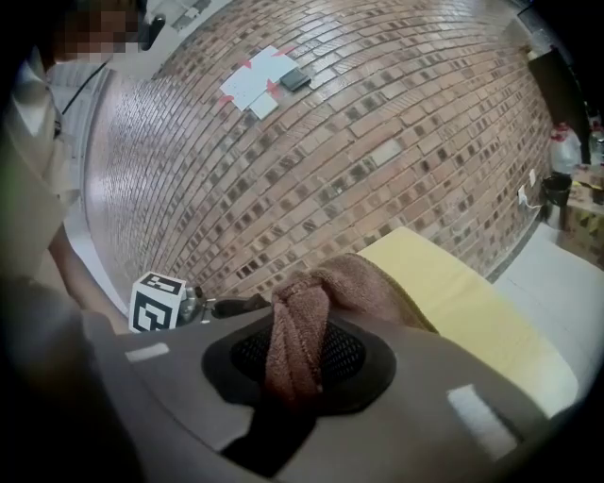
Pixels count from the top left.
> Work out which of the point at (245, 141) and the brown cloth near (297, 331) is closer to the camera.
the brown cloth near (297, 331)
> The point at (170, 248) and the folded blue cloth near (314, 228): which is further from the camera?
no folded blue cloth in this image
